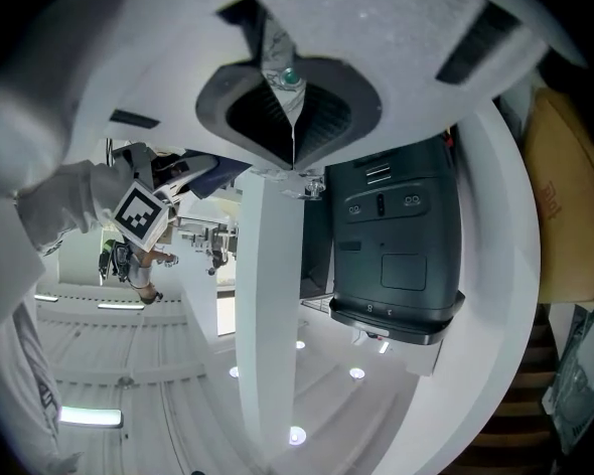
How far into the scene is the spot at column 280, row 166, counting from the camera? 10.1 cm.
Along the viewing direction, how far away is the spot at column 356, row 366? 393.4 cm.
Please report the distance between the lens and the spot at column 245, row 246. 62.5 cm.
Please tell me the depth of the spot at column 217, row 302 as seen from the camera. 484.2 cm.
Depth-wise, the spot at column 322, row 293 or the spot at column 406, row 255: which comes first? The spot at column 406, row 255.
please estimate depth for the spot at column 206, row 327 420.0 cm.
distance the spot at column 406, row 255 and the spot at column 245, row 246 61.8 cm.
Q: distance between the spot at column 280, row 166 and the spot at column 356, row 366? 616.8 cm.
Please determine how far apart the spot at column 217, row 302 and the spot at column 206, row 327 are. 96.7 cm.
